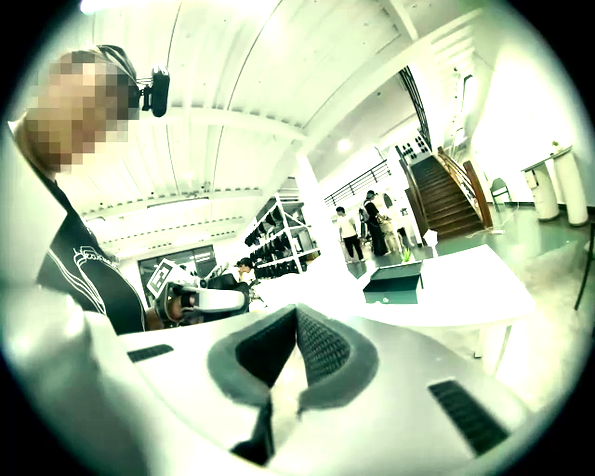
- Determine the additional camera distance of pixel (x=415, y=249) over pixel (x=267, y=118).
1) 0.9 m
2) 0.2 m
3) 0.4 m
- 1
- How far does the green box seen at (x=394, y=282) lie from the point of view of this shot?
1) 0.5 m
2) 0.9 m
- 1
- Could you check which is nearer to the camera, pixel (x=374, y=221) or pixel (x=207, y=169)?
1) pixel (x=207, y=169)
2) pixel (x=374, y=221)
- 1
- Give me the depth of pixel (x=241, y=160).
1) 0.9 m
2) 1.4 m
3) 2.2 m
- 3
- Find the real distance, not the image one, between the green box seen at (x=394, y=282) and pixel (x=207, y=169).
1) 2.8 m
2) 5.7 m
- 1
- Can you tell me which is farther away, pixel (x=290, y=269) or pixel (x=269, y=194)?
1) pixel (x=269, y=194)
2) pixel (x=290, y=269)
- 1
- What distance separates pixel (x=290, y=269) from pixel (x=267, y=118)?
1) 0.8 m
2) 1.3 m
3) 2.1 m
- 3
